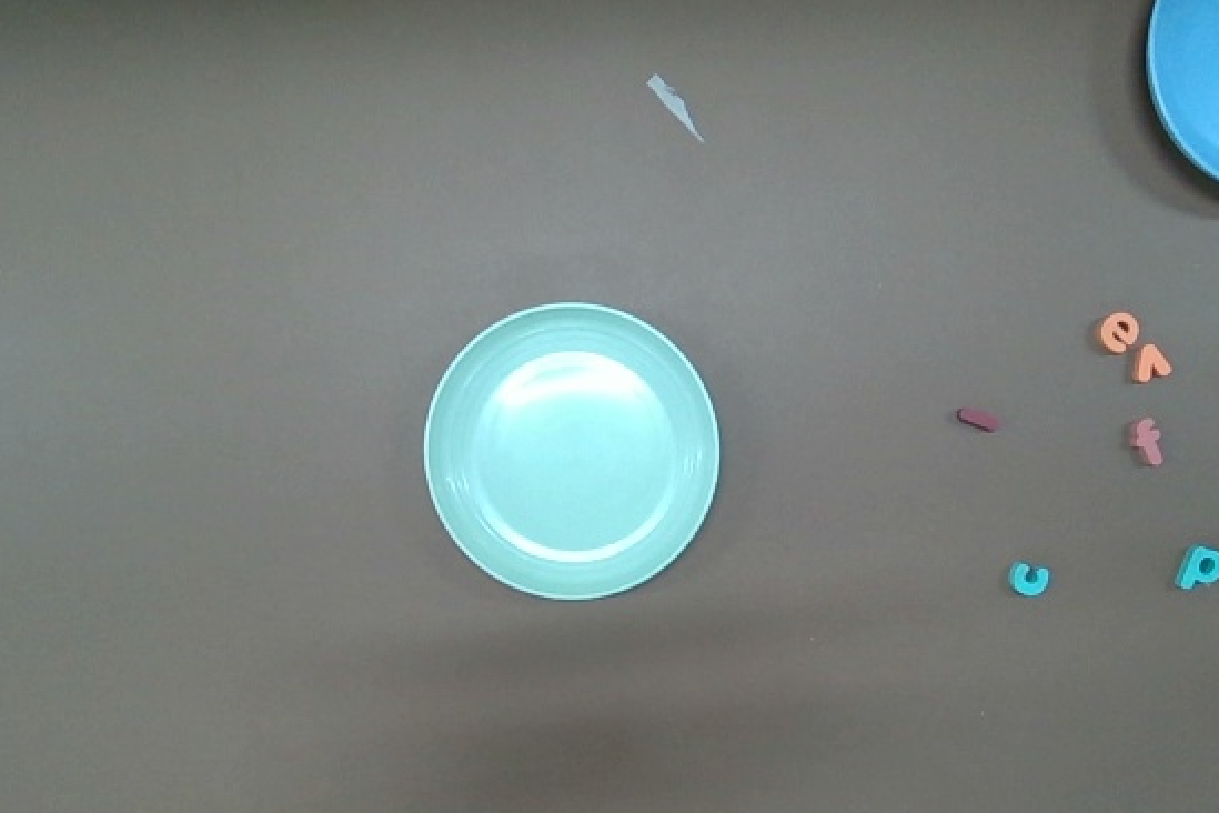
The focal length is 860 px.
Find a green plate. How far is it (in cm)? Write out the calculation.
Position in the image: (569, 429)
Edges: (571, 303), (571, 598)
Apparent span = 598 - 303 = 295 px
True span ≈ 19.8 cm
Distance from the camera = focal length * true span / apparent span = 860 * 19.8 / 295 = 57.7 cm
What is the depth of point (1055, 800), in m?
0.620
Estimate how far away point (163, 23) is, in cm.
57.2
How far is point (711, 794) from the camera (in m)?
0.622
